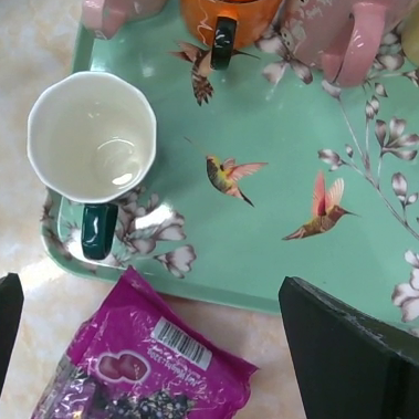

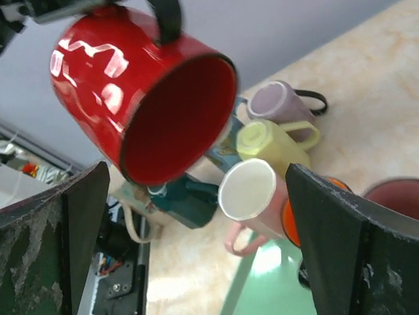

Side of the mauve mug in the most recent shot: right.
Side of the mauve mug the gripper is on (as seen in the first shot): left
